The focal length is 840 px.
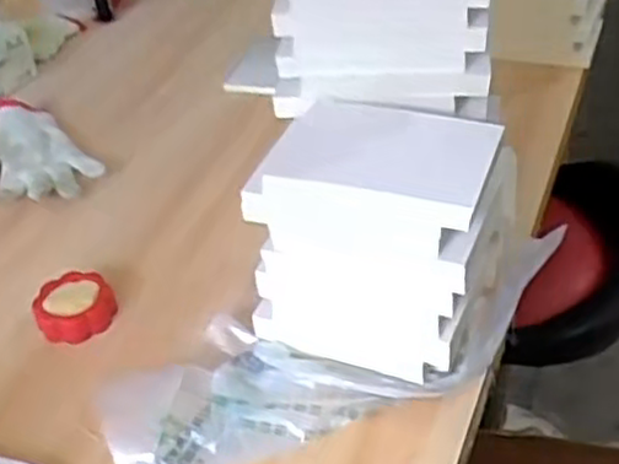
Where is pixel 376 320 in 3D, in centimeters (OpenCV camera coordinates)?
(4.7, 6.2, 58.8)

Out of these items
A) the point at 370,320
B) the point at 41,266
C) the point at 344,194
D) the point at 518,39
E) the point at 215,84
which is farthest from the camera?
the point at 215,84

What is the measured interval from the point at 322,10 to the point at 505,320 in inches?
10.88

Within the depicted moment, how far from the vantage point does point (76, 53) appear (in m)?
1.176

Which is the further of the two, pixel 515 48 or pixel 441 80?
pixel 515 48

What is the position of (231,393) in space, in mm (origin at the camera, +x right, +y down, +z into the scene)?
(-58, 119, 620)

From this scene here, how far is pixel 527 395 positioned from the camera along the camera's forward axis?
164.3 centimetres

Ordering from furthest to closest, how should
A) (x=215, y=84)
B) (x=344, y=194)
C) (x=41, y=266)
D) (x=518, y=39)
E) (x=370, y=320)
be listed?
(x=215, y=84) → (x=518, y=39) → (x=41, y=266) → (x=370, y=320) → (x=344, y=194)

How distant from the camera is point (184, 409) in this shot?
2.003 ft

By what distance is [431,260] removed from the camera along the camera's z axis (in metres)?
0.530

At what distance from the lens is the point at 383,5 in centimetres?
58.3

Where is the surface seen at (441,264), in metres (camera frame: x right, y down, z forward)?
(0.082, 0.020, 0.527)

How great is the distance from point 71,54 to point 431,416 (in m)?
0.806

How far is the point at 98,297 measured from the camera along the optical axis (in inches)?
27.86

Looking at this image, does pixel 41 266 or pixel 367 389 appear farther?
pixel 41 266

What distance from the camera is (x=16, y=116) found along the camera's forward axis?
96.2 centimetres

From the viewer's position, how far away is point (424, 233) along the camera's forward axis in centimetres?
51.8

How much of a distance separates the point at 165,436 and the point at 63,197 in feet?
1.180

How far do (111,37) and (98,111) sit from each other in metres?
0.147

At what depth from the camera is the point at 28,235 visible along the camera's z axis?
0.811 metres

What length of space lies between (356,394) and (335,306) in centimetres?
6.9

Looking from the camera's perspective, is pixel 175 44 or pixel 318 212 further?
pixel 175 44

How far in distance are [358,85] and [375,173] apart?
7.0 centimetres
